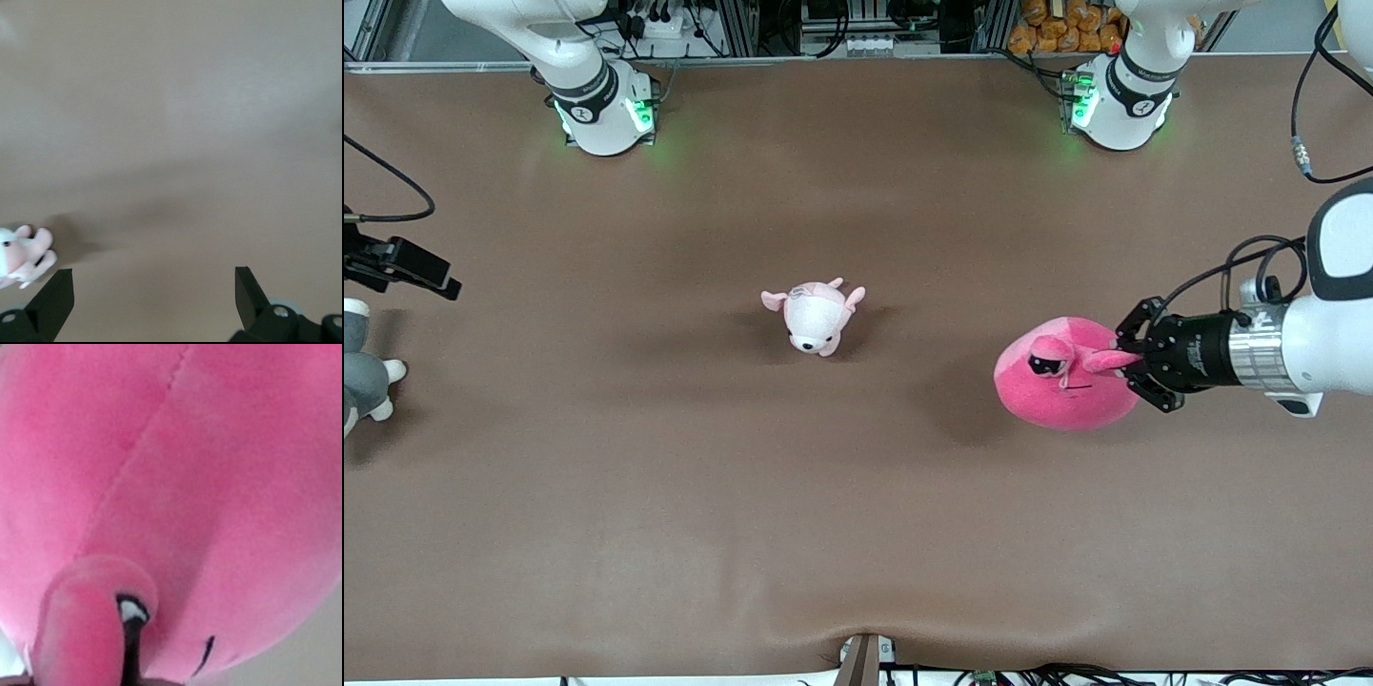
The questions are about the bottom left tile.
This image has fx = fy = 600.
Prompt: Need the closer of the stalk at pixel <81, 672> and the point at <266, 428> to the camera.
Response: the stalk at pixel <81, 672>

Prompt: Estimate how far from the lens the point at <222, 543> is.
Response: about 15 centimetres

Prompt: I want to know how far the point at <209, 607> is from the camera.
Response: about 15 centimetres

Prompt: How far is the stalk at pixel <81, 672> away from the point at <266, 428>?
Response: about 8 centimetres

